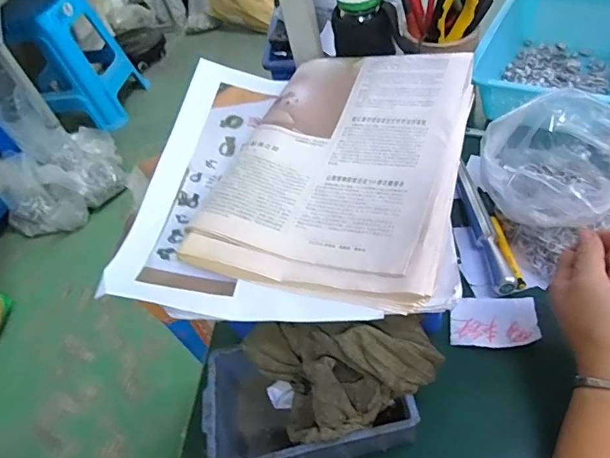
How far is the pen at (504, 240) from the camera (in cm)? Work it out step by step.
Edge pixels: (480, 189), (520, 290)
True size parallel to the image plane ~ 11.1 cm
Apparent size = sqrt((520 - 480)**2 + (290 - 189)**2) = 109 px
Focal length ~ 460 px
Depth = focal length * true size / apparent size = 460 * 11.1 / 109 = 46.8 cm
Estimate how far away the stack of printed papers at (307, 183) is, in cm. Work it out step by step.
Edge pixels: (187, 229), (449, 229)
True size parallel to the image plane ~ 23.4 cm
Apparent size = 449 - 187 = 262 px
Depth = focal length * true size / apparent size = 460 * 23.4 / 262 = 41.1 cm
